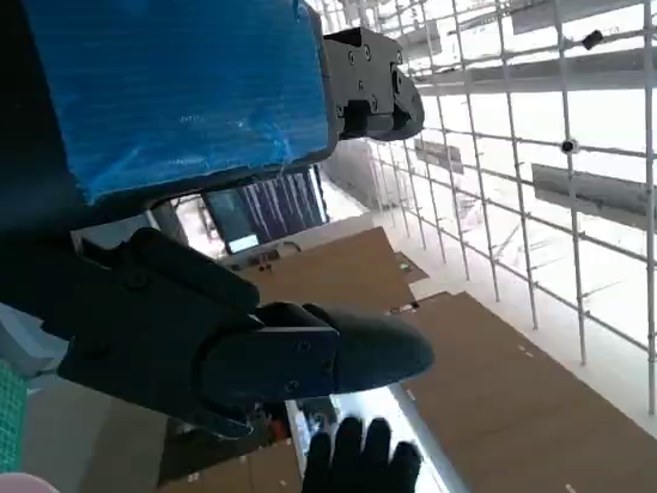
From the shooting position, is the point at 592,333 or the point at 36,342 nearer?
the point at 36,342

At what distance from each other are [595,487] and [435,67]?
3535 mm

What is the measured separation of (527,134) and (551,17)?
0.881 meters

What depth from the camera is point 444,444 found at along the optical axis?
240.9cm

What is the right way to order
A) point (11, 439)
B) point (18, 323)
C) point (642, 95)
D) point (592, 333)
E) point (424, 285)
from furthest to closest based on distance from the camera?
point (424, 285), point (592, 333), point (642, 95), point (18, 323), point (11, 439)

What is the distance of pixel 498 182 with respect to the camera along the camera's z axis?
4.035 meters

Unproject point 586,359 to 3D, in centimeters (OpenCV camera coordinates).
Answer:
(171.4, 75.0, 304.8)

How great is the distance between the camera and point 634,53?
240.3cm

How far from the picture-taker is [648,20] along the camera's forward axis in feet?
7.355

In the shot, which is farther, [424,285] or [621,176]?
[424,285]

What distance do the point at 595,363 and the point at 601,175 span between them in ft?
3.993

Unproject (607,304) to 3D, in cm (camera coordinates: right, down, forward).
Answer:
(194.0, 40.4, 319.6)

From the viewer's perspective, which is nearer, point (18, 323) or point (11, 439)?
point (11, 439)

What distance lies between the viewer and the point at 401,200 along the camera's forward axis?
220.45 inches

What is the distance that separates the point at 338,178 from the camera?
572.8 cm

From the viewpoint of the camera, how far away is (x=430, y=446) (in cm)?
242.7

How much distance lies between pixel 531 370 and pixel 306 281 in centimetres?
218.1

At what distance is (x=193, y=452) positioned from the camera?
2.973 meters

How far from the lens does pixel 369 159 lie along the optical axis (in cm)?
554.6

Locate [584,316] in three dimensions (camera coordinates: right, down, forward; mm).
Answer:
(1870, 511, 3362)

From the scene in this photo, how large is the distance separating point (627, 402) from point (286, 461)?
200.9 centimetres

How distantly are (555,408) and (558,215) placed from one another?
156.1cm

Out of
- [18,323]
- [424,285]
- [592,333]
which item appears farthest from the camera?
[424,285]
